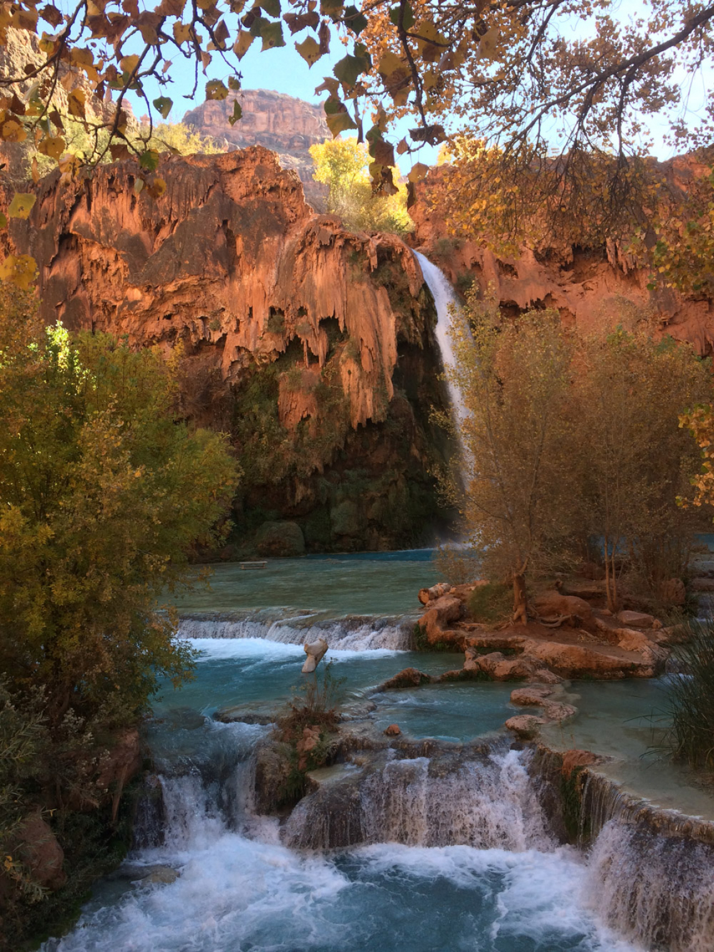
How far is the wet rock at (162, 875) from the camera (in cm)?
755.1
